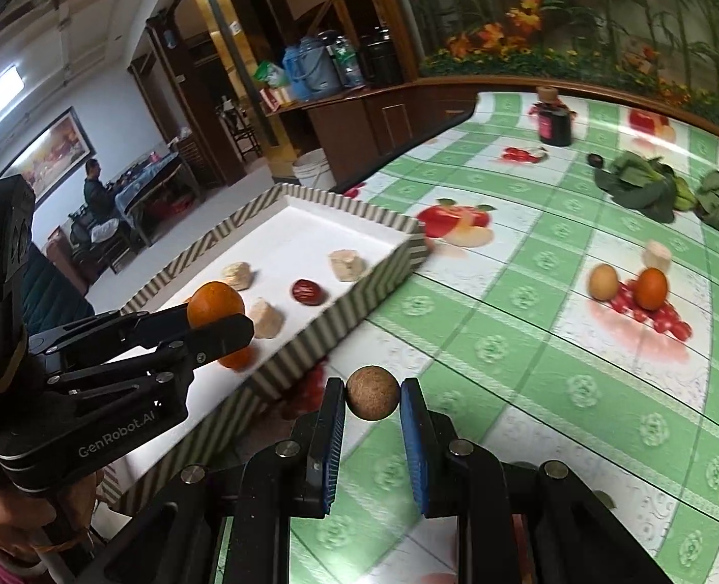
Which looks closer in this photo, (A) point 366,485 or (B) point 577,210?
(A) point 366,485

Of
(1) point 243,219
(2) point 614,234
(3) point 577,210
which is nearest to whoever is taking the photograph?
(2) point 614,234

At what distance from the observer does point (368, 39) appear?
117.0 cm

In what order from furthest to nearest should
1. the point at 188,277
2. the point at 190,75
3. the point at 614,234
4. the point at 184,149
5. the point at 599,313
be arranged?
the point at 184,149
the point at 190,75
the point at 188,277
the point at 614,234
the point at 599,313

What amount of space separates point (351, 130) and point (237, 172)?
259.2 cm

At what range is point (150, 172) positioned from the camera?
113.48 inches

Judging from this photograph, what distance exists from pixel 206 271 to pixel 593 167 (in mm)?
519

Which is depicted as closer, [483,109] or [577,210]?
[577,210]

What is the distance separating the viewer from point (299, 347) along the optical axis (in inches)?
7.87

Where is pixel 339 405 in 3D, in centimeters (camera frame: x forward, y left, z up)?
(10.2, 0.7, -3.8)

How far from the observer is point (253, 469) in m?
0.065

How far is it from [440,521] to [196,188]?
412.1 cm

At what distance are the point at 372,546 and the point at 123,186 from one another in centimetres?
428.4

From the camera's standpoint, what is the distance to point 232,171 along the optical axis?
343.0 centimetres

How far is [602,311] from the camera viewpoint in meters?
0.179

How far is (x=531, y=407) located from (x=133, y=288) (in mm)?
3208

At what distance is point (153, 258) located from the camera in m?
2.731

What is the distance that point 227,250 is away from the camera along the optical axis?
0.365 metres

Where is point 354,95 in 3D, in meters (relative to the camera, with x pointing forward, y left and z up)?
(1.289, 0.027, 0.941)

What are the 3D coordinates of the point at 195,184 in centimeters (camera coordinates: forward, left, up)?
(336.5, 203.9, 135.9)

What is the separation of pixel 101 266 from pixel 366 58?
4.032 metres

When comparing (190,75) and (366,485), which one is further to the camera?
(190,75)

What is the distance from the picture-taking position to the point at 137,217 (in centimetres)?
295.6
